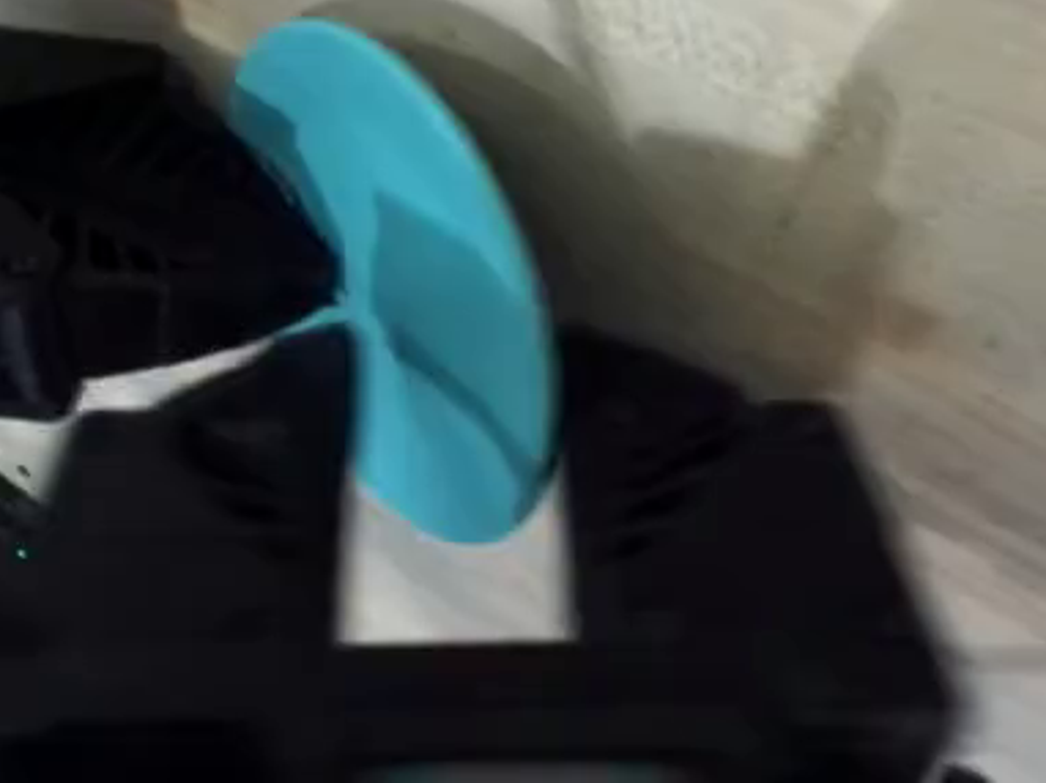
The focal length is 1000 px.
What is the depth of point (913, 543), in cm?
19.7
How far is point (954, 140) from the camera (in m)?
0.152
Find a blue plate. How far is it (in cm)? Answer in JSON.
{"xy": [357, 135], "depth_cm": 19.7}
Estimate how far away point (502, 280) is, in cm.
17.0
